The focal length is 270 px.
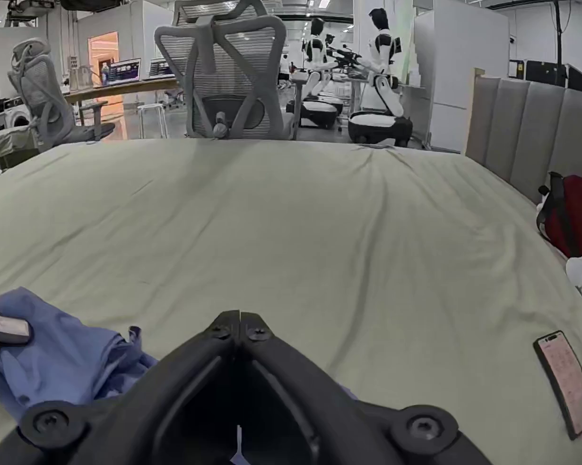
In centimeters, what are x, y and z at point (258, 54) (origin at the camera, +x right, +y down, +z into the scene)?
(-9.6, -62.6, 80.7)

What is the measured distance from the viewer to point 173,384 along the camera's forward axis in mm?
64

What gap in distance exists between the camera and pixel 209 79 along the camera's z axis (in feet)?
2.891

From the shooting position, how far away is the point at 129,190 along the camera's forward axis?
1.875 feet

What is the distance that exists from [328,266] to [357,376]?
175mm

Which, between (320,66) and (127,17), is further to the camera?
(127,17)

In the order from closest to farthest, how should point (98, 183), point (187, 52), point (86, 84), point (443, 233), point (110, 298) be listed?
point (110, 298) < point (443, 233) < point (98, 183) < point (187, 52) < point (86, 84)

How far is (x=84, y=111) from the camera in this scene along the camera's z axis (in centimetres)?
126.5

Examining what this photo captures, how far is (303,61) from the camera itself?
10.862 feet

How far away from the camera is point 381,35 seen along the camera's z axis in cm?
217.3

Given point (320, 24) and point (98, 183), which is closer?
point (98, 183)

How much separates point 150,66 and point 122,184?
5.648ft

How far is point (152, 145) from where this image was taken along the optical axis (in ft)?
3.056

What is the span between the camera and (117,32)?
4.447 metres

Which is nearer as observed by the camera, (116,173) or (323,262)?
(323,262)

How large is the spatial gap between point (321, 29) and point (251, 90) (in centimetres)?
308.9

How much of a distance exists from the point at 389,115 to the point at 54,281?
3210 millimetres

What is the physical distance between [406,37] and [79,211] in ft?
12.758

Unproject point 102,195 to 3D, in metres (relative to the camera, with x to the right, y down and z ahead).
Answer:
(-0.452, -0.079, 0.537)

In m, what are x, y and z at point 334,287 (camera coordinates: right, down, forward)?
(0.059, 0.074, 0.362)

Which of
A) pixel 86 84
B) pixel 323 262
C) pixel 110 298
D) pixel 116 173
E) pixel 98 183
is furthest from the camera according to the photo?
pixel 86 84

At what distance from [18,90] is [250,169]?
5.753ft

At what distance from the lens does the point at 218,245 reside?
41.9 cm
